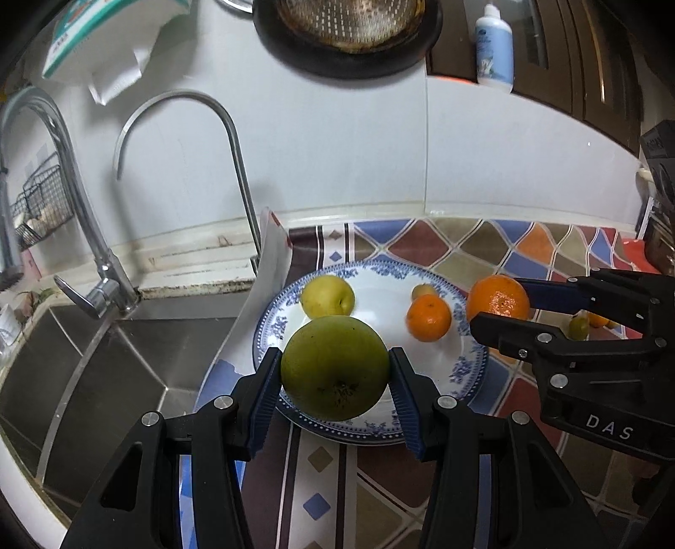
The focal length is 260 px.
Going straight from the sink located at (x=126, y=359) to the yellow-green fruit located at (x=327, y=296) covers 29 cm.
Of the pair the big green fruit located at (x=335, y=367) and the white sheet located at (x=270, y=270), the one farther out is the white sheet.
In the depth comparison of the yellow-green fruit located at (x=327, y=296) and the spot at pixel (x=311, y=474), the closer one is the spot at pixel (x=311, y=474).
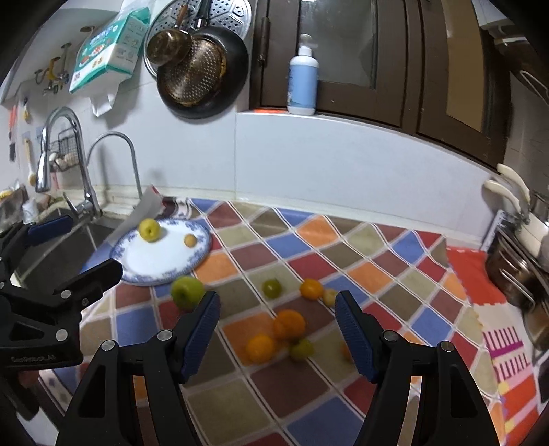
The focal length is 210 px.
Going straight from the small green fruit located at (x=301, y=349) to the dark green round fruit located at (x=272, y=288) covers 10 cm.
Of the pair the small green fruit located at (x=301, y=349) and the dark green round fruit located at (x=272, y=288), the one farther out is the dark green round fruit.
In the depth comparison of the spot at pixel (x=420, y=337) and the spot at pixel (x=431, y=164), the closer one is the spot at pixel (x=420, y=337).
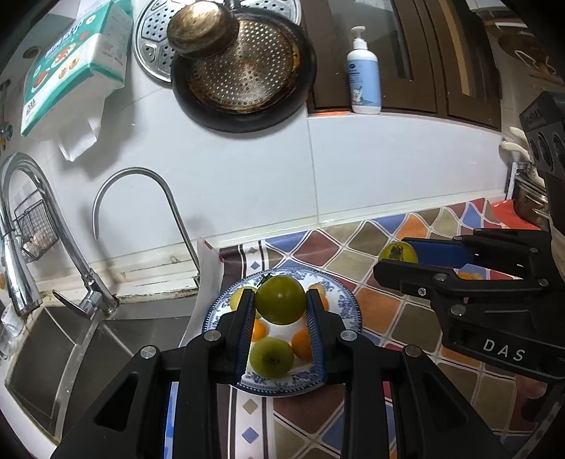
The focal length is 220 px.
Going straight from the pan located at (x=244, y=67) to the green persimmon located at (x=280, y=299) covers 30 cm.
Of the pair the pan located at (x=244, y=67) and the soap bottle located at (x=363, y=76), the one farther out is the soap bottle.
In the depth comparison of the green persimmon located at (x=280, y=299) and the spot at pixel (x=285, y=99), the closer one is the green persimmon located at (x=280, y=299).
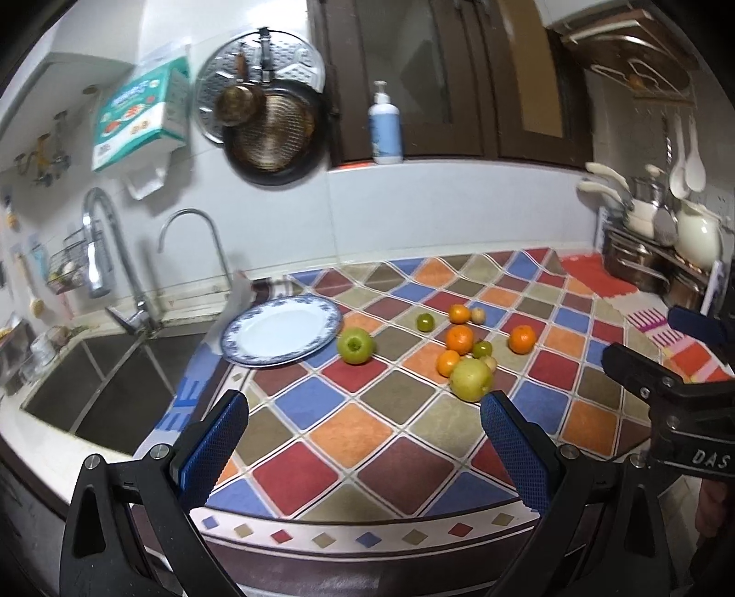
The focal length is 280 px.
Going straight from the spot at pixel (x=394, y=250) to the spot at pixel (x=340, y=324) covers 26 cm.
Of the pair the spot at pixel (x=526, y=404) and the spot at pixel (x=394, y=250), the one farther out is the spot at pixel (x=394, y=250).
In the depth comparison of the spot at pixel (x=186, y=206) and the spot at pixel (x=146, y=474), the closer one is the spot at pixel (x=146, y=474).
